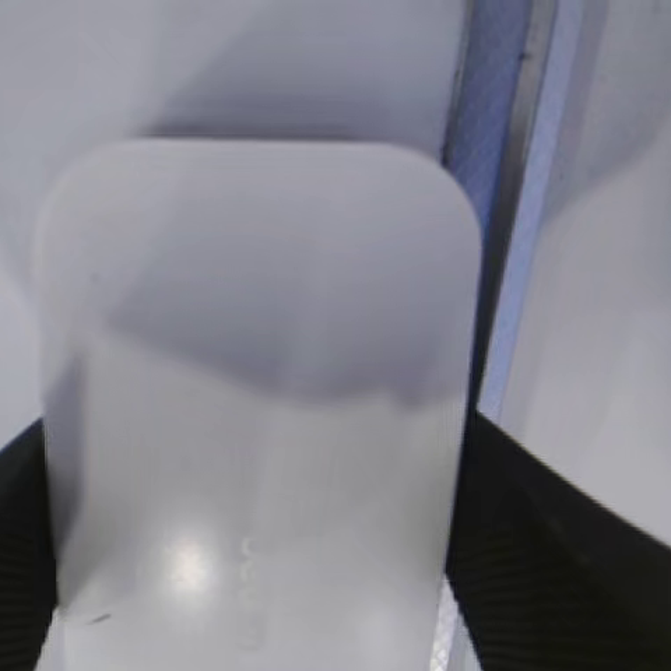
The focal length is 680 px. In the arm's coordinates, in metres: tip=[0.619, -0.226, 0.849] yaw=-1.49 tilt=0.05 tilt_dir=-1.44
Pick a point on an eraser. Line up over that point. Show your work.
Eraser: at (257, 393)
Spot straight below the gripper: (253, 453)
Error right in the picture ≈ -0.001 m
Error up in the picture ≈ 0.022 m
Picture right, in the arm's axes = (cos(yaw), sin(yaw)) = (cos(-1.49), sin(-1.49)) = (0.081, -0.997)
Picture up, in the arm's axes = (-sin(yaw), cos(yaw)) = (0.997, 0.081)
Move = error right × picture right + error up × picture up = -0.001 × (0.081, -0.997) + 0.022 × (0.997, 0.081) = (0.022, 0.003) m
New position = tip + move = (0.619, -0.226) + (0.022, 0.003) = (0.641, -0.223) m
Length of the move = √(0.022² + 0.003²) = 0.022 m
Lined up to begin with (within 0.02 m)? 0.022 ≥ 0.02, so no
